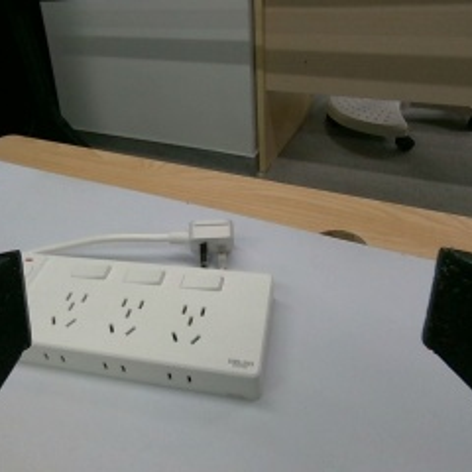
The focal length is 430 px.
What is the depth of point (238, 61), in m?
1.407
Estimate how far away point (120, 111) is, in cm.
174.7
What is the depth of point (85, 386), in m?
0.278
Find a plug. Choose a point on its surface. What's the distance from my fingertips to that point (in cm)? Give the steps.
Where the fingertips would meet: at (221, 268), depth ≈ 11.2 cm
Plug: at (211, 231), depth ≈ 33.7 cm
Forward = object depth - fingertip depth = 33.7 - 11.2 = 22.5 cm
Right of the fingertips ≈ 1.0 cm
Down from the fingertips ≈ -1.3 cm
Straight-line distance = √(forward² + right² + down²) = √(22.5² + 1.0² + (-1.3)²) = 22.6 cm
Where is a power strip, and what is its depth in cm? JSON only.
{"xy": [162, 325], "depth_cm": 27.8}
